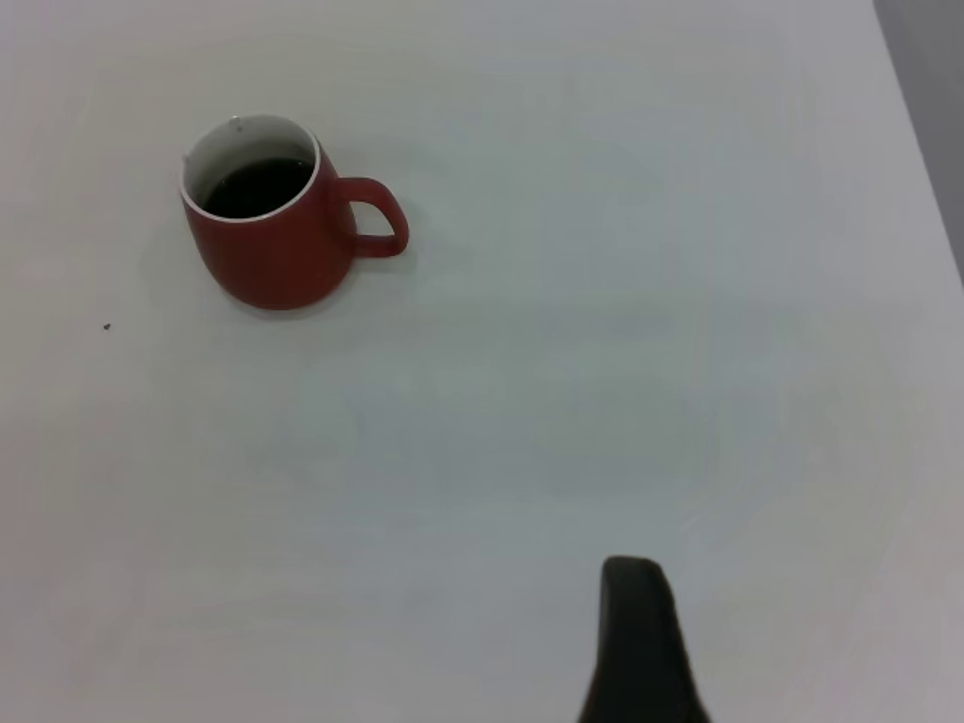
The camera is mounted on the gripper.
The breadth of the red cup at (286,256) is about 9.3 centimetres.
